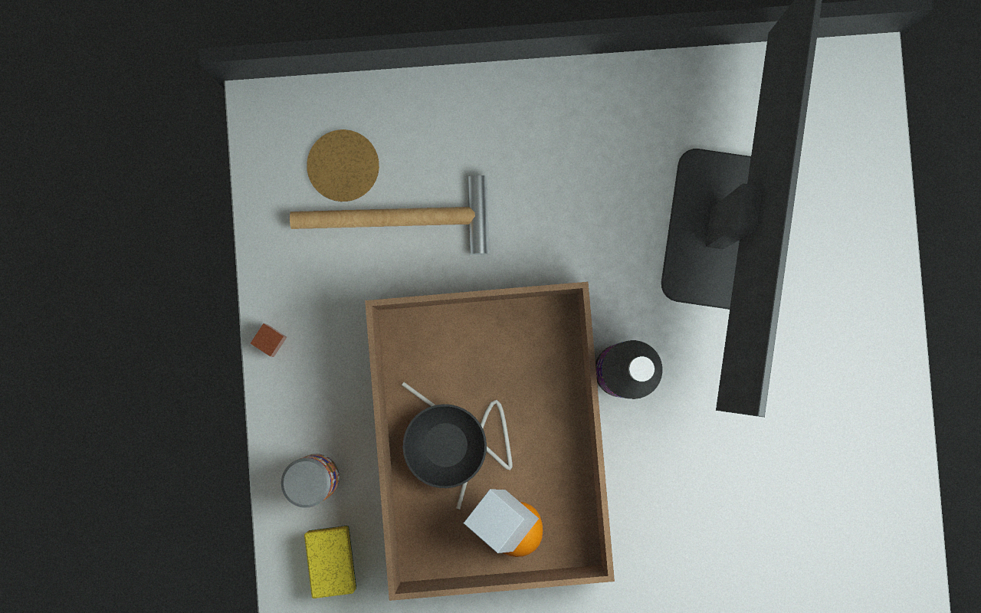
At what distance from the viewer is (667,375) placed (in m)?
2.093

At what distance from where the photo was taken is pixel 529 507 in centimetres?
203.0

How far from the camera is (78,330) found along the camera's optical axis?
109.99 inches

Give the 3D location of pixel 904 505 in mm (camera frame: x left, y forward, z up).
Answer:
(-584, 2082, -280)

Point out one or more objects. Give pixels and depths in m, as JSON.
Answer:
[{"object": "monitor", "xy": [746, 217], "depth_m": 1.822}, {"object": "hammer", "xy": [411, 217], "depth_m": 2.080}]

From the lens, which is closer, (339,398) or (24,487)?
(339,398)

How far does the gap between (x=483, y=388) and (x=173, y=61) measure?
110.7 cm

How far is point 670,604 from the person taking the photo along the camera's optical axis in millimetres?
2077

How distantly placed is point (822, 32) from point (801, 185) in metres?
0.216

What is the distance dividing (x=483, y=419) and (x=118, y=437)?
989mm

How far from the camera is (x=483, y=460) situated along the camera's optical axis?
204.4 centimetres

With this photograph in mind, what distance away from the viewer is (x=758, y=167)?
1.891m

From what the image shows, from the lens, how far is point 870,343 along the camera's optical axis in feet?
6.870

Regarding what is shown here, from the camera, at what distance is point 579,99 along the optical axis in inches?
83.17

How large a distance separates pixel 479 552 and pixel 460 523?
0.047 meters

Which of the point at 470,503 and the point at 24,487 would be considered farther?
the point at 24,487

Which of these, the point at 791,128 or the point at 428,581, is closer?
the point at 791,128

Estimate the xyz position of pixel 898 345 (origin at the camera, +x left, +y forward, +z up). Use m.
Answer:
(-0.578, 2.094, -0.056)
